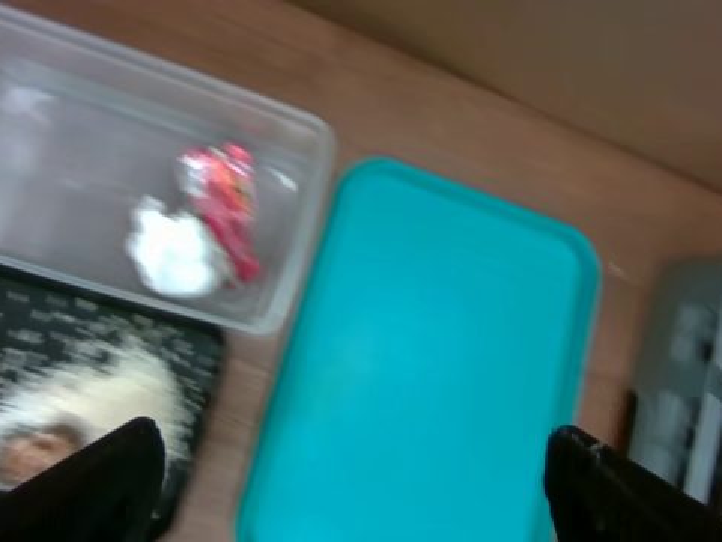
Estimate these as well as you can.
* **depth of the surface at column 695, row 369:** 0.480 m
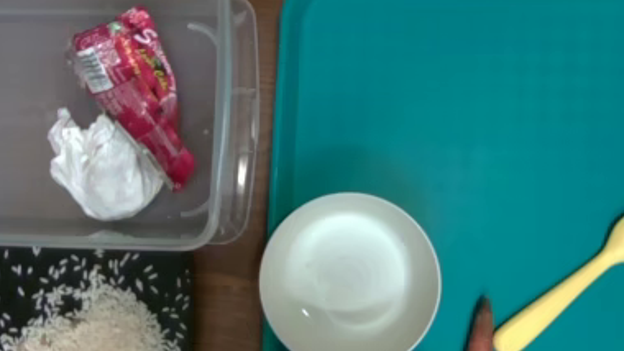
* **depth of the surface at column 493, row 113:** 0.403 m
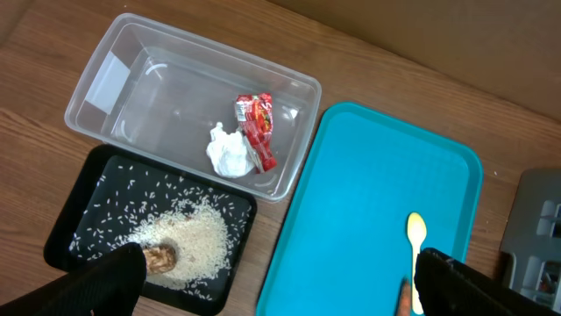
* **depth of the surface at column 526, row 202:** 0.493 m
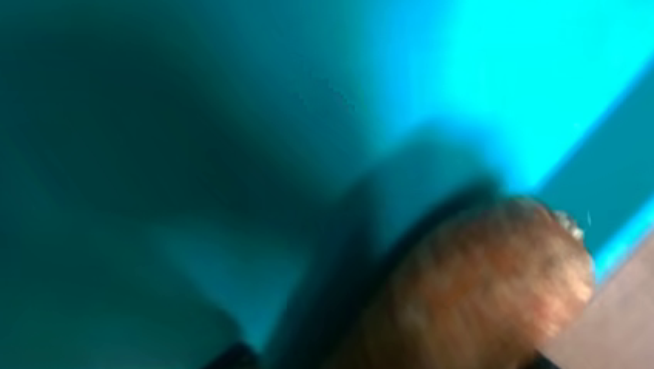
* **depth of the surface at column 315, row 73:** 0.078 m
